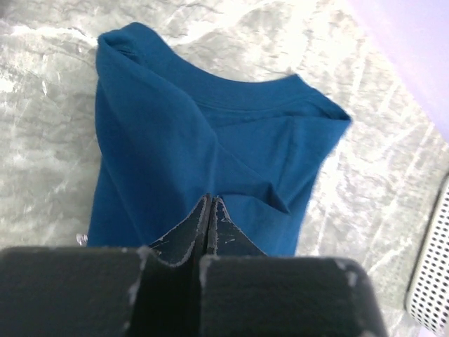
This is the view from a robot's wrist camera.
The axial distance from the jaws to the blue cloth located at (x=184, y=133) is 5 cm.
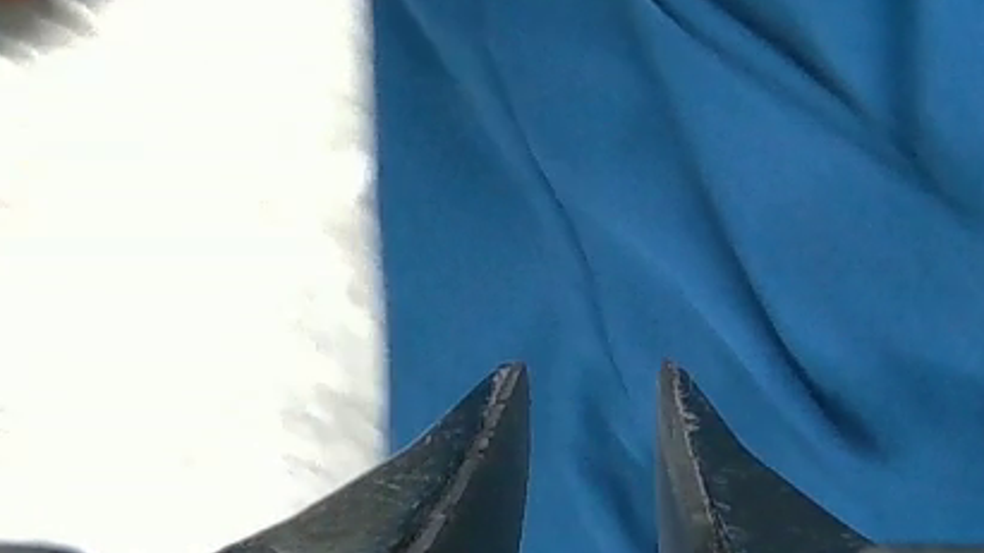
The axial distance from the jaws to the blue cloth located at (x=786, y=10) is 10 cm.
